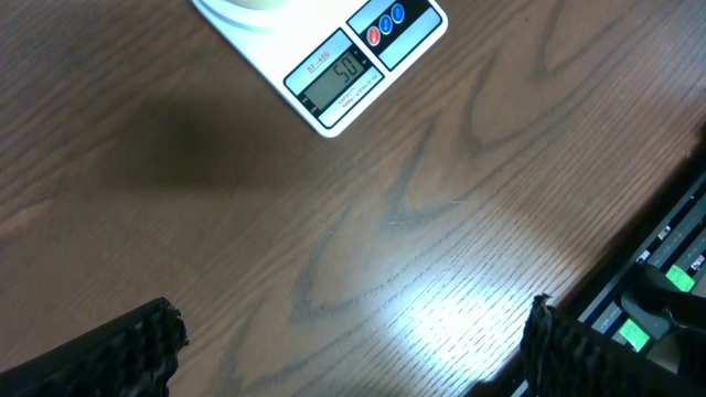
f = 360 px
Operator: What is the two-direction offset between the gripper axis and the scale @ <332, 49>, in centimetres?
Robot: Left by 1.9 centimeters and up by 5.4 centimeters
Operator: How far ahead of the fingertips, in the direction they point, is the scale @ <332, 49>, in centimetres?
Robot: 25.0 centimeters
